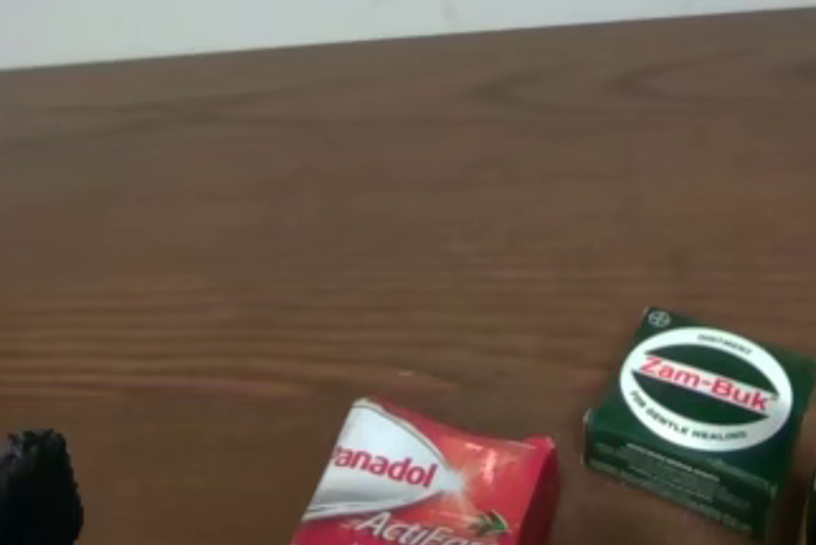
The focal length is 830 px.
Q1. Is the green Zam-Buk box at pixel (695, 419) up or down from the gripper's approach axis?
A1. Down.

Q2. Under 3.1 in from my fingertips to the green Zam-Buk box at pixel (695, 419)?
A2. No

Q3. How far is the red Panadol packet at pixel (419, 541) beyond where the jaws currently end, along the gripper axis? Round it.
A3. About 9 cm.

